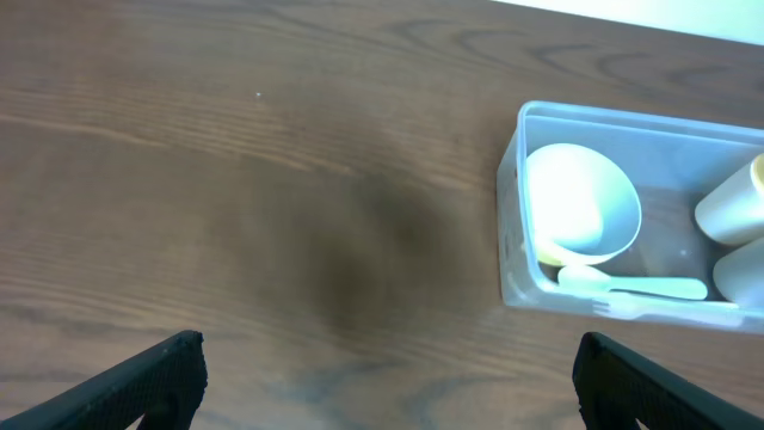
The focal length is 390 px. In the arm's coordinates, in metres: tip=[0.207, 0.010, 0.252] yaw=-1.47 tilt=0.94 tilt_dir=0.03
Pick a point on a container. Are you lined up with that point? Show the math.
Container: pixel (677, 155)
Where the gripper would land if lowered vertically: (354, 397)
Gap right in the image ≈ 0.325 m
Gap up in the image ≈ 0.227 m
Image right, in the arm's axes = (cos(yaw), sin(yaw)) = (cos(-1.47), sin(-1.47)) = (0.101, -0.995)
Image up, in the arm's axes = (-sin(yaw), cos(yaw)) = (0.995, 0.101)
Move = gap right × image right + gap up × image up = 0.325 × (0.101, -0.995) + 0.227 × (0.995, 0.101) = (0.259, -0.300) m
Goal = tip + move = (0.207, 0.010) + (0.259, -0.300) = (0.466, -0.290) m
Length of the move = √(0.259² + (-0.300)²) = 0.396 m
Lined up (within 0.02 m)? 0.396 ≥ 0.02, so no
